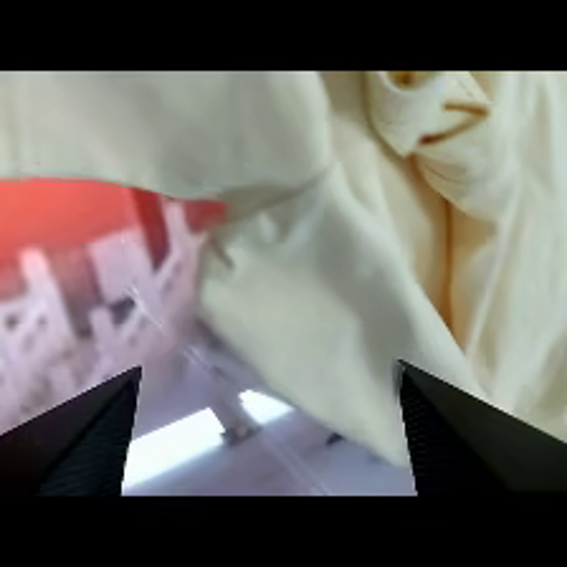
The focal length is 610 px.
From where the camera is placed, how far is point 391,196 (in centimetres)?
28.9

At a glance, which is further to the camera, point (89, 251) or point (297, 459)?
point (297, 459)

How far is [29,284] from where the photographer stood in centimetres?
22.1

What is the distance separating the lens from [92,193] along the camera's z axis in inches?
8.68

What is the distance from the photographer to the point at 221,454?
29.6 centimetres

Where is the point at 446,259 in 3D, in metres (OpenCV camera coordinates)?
(0.098, -0.018, 0.326)

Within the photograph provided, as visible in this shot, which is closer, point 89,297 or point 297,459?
point 89,297

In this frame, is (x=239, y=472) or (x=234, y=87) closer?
(x=234, y=87)

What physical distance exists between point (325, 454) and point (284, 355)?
0.265ft

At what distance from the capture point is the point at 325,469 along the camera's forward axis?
341 millimetres

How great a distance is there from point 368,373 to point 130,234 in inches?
5.92

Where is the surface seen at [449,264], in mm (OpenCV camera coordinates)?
(100, -15, 327)

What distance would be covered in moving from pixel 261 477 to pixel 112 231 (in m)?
0.158

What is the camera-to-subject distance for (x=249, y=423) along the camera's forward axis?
298 millimetres

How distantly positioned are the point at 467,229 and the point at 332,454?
0.467 feet

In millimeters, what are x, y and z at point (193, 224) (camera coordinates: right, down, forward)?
(-28, -28, 243)

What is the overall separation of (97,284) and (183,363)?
0.055 m

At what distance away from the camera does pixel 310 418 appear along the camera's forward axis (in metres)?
0.319

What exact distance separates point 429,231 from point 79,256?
6.94 inches

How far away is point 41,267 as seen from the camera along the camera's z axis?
0.221 meters

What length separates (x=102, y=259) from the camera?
0.756ft
